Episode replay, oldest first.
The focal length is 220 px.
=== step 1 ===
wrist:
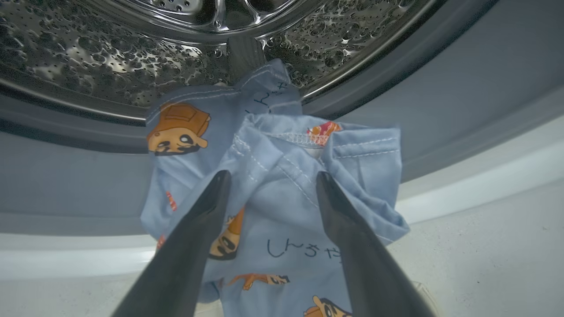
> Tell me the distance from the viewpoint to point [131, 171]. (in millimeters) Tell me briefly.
The depth of point [131, 171] is 165 mm.
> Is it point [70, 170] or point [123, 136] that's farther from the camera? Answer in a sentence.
In this photo, of point [70, 170] and point [123, 136], the more distant one is point [123, 136].
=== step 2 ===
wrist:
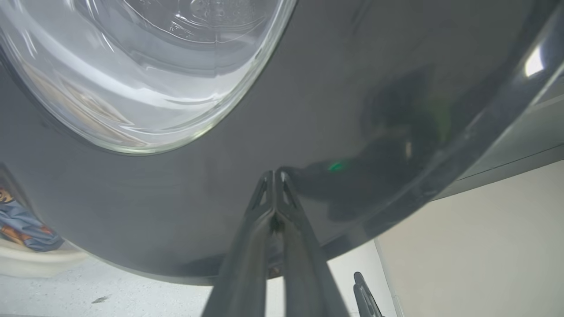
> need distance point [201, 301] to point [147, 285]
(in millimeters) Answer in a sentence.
Point [147, 285] lies at a distance from point [201, 301] of about 165 mm.
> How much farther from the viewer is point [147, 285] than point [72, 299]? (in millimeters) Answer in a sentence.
Point [147, 285] is more remote from the camera than point [72, 299] by 123 mm.
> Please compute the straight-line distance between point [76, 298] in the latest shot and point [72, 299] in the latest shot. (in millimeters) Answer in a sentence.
The vector from point [76, 298] in the latest shot to point [72, 299] in the latest shot has a length of 7 mm.
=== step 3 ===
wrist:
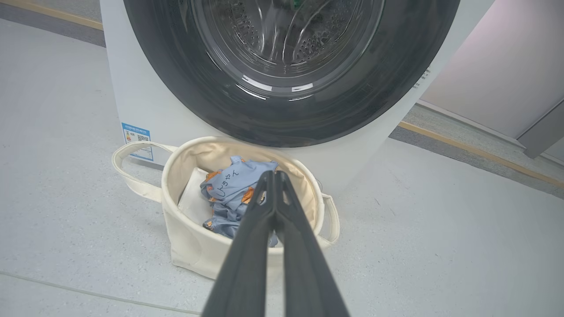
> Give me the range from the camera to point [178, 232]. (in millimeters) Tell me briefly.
The distance from the camera to point [178, 232] is 363 mm.
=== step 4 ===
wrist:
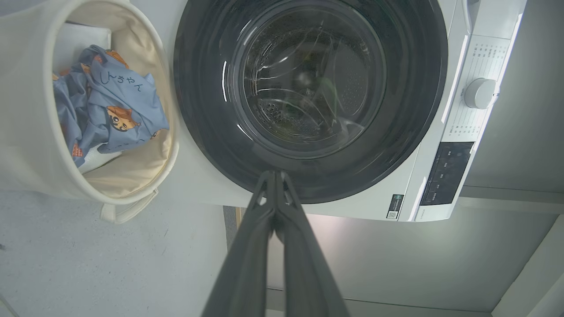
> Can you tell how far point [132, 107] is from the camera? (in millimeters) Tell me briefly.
The depth at point [132, 107] is 325 mm.
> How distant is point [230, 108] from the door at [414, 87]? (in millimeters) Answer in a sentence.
The straight-line distance between the door at [414, 87] and point [230, 108] is 358 mm.
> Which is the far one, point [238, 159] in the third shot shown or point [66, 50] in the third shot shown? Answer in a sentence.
From the camera's viewpoint, the farther of point [238, 159] in the third shot shown and point [66, 50] in the third shot shown is point [66, 50] in the third shot shown.
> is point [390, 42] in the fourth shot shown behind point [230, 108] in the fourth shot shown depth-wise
No
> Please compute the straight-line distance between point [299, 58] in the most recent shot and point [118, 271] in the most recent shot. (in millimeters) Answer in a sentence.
Point [118, 271] in the most recent shot lies at a distance from point [299, 58] in the most recent shot of about 732 mm.
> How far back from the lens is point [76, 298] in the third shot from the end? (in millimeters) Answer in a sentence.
Looking through the camera, point [76, 298] in the third shot from the end is about 387 mm away.
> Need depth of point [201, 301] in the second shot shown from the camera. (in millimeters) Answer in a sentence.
From where the picture was taken, point [201, 301] in the second shot shown is about 596 mm away.
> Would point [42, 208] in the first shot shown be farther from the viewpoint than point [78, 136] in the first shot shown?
No
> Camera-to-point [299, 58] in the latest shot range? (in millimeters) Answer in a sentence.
Seen from the camera, point [299, 58] in the latest shot lies at a depth of 439 mm.
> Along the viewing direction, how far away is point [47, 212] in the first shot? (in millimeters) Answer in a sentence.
Point [47, 212] in the first shot appears at a camera distance of 127 mm.
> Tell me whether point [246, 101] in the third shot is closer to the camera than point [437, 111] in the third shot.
Yes
